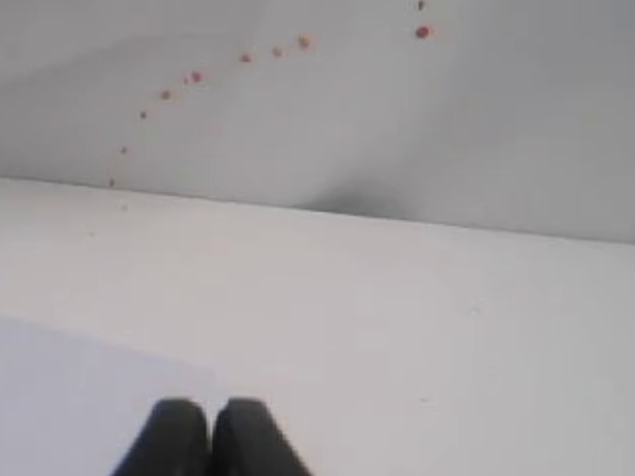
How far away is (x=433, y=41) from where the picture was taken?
66.9 cm

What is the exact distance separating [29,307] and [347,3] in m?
0.289

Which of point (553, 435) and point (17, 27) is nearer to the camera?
point (553, 435)

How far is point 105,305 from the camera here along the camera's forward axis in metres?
0.582

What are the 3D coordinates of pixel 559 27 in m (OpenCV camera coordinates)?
(0.151, -0.133, 0.652)

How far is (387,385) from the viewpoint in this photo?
525mm

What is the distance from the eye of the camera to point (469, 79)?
678 millimetres

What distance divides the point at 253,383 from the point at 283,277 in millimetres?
129

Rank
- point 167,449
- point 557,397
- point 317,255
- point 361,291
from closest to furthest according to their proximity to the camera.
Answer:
point 167,449 < point 557,397 < point 361,291 < point 317,255

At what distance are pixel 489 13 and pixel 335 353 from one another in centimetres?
25.3

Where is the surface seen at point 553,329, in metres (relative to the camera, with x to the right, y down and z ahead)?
(0.135, 0.053, 0.595)

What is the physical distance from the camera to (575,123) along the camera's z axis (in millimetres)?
680

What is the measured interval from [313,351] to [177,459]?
1.497 feet

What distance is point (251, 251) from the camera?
66.7 centimetres

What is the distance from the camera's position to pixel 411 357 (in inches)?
21.75

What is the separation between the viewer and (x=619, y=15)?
25.33 inches

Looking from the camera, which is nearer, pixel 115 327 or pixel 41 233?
pixel 115 327

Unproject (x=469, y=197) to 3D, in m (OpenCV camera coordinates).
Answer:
(0.106, -0.029, 0.716)

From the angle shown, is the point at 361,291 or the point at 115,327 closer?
the point at 115,327

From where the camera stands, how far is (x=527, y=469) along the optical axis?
0.468 metres

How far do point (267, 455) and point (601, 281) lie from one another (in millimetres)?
588

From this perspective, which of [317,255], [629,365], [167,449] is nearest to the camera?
[167,449]

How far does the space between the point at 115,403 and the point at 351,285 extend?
194 millimetres
